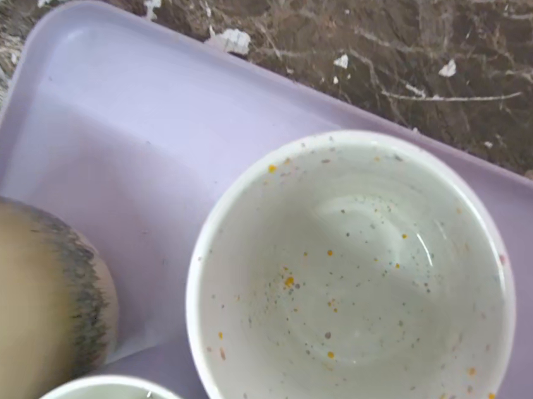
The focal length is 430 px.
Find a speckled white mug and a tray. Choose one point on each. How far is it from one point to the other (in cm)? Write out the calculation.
Speckled white mug: at (353, 296), depth ≈ 20.7 cm
Tray: at (138, 117), depth ≈ 22.1 cm
Gap in the image plane ≈ 13.9 cm
Depth gap = 22.1 − 20.7 = 1.4 cm
Distance = √(gap in the image plane² + depth gap²) = √(13.9² + 1.4²) = 14.0 cm
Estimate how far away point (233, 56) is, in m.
0.20
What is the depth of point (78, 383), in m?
0.13
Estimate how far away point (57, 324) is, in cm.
15.8
